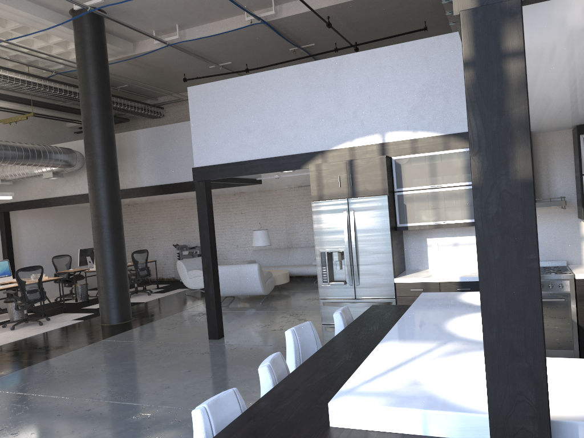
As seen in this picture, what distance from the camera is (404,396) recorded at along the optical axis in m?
1.88

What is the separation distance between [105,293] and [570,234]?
710 centimetres

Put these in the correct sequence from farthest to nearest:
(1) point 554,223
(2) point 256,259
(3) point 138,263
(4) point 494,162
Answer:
1. (2) point 256,259
2. (3) point 138,263
3. (1) point 554,223
4. (4) point 494,162

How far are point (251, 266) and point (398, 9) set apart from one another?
5399mm

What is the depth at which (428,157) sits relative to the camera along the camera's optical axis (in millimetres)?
5413

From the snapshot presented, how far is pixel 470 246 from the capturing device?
5.64 meters

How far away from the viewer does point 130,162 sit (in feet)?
32.4

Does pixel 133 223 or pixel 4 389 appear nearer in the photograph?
pixel 4 389

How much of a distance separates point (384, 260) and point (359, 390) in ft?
11.3

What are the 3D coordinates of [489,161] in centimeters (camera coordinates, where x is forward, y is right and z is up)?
(140, 55, 18)

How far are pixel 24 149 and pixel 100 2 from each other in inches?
105

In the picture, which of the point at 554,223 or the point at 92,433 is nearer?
the point at 92,433

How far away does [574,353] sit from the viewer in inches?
185

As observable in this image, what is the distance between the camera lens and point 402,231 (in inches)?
232

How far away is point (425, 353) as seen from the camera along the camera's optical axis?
2.37 meters

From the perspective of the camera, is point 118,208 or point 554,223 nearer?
point 554,223

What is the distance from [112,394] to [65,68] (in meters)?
8.51

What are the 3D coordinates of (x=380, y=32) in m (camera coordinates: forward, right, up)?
(10.37, 1.82, 3.98)

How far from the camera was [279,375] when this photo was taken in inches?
100

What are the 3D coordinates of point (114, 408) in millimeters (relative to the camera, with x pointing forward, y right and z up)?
(4682, -1645, -1678)

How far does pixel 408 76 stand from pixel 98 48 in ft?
18.5

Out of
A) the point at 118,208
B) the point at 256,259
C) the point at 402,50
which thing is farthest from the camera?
the point at 256,259

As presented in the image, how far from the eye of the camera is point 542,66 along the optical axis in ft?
8.13
